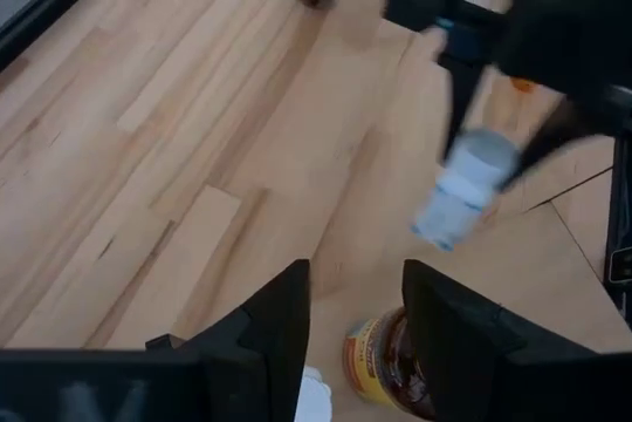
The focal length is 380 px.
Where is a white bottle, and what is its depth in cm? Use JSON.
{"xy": [482, 160], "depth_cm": 23.7}
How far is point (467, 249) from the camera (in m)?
0.38
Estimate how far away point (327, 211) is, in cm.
41.7
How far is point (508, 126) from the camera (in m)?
0.52
